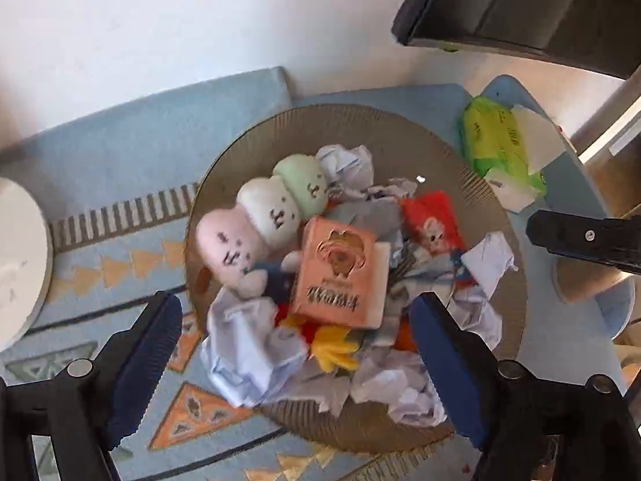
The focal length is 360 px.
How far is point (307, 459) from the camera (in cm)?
21.5
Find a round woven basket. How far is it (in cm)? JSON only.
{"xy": [418, 139], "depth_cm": 30.9}
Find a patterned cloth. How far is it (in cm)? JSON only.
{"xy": [46, 365], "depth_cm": 19.9}
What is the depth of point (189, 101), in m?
0.319
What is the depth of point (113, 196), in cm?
28.2
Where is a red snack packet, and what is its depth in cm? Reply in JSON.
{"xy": [433, 218], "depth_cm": 26.2}
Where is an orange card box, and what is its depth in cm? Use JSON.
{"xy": [339, 276], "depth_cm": 19.2}
